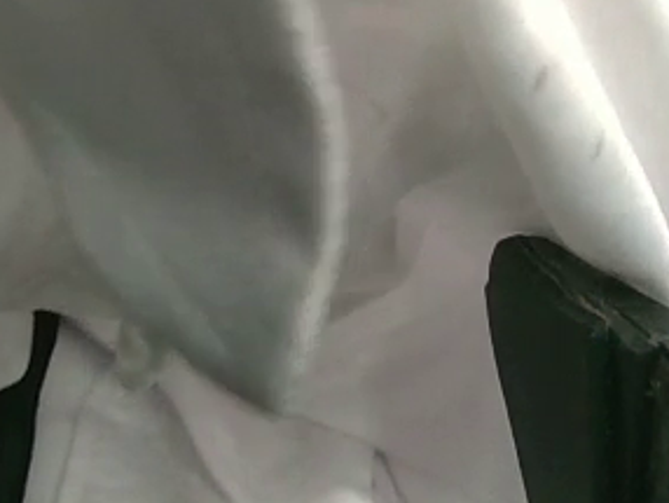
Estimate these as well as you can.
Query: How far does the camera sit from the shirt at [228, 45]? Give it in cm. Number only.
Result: 11.1
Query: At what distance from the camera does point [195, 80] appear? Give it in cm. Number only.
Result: 11.5
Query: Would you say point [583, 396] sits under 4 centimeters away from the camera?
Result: no
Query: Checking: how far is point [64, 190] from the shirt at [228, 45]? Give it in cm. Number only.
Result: 3.6
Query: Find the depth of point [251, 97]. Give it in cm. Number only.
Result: 11.5
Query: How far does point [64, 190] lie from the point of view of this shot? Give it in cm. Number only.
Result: 13.0
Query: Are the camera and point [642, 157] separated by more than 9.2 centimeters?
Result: yes
